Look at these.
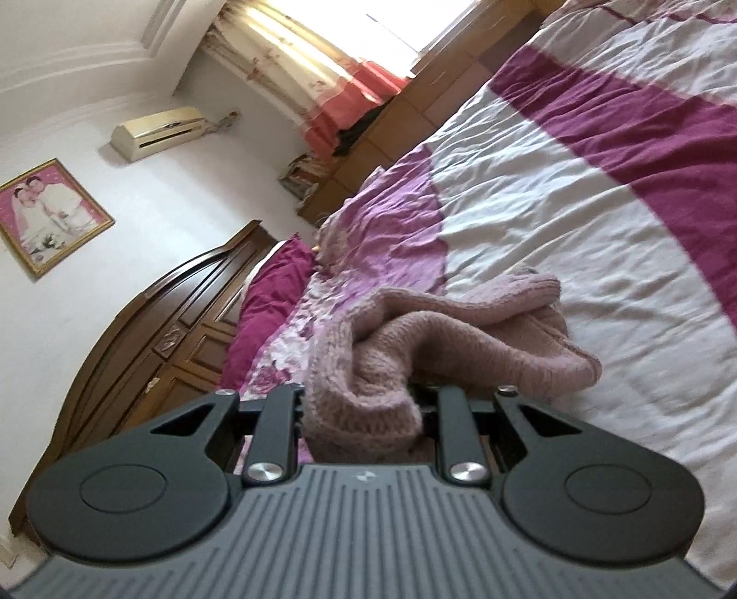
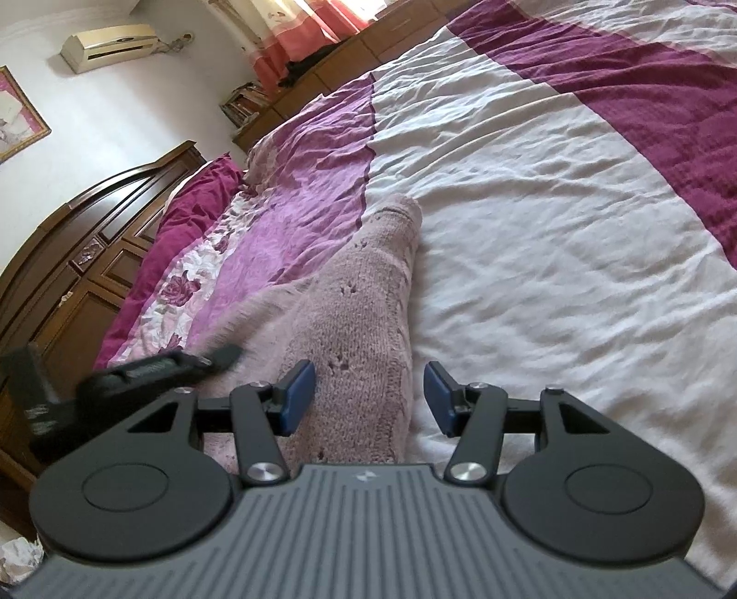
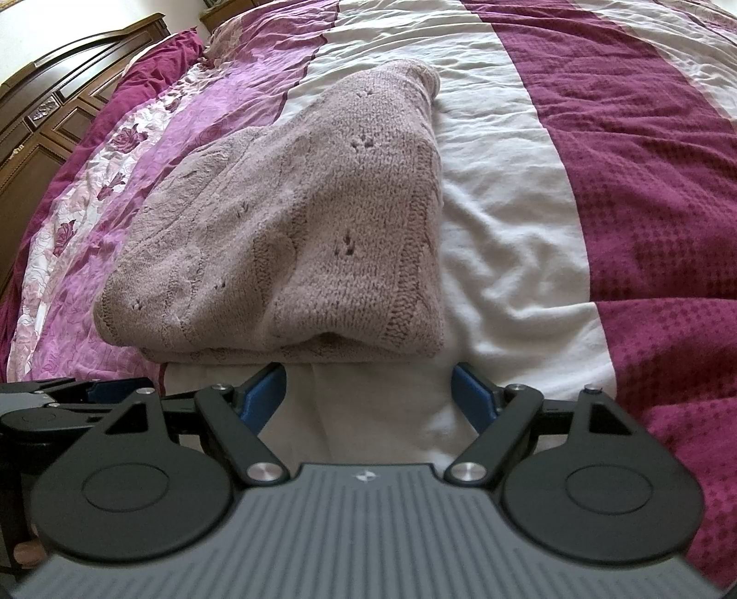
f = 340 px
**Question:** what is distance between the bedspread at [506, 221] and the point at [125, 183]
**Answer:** About 0.742m, straight-line.

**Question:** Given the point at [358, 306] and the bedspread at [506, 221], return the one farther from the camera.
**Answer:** The more distant is the bedspread at [506, 221].

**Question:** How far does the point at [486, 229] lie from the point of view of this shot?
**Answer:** I'd say 0.168m.

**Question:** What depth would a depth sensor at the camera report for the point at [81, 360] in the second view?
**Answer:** I'd say 0.812m.

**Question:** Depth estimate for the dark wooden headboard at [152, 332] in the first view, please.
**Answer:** Estimated at 1.262m.

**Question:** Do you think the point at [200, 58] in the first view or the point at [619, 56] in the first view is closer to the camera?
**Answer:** The point at [619, 56] in the first view is nearer.

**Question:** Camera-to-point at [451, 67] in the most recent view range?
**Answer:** Depth: 0.304m.

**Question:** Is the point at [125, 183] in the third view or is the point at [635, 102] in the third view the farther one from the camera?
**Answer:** The point at [125, 183] in the third view, I'd say.

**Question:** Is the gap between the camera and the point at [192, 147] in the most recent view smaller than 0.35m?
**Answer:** nope

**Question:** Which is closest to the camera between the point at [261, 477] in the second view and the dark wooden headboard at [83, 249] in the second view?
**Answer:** That's the point at [261, 477] in the second view.

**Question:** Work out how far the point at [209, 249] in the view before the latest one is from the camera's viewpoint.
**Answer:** 0.949m.

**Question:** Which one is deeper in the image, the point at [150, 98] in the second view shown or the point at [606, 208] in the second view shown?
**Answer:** Looks like the point at [150, 98] in the second view shown.

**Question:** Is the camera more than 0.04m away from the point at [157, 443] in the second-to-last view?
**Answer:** yep

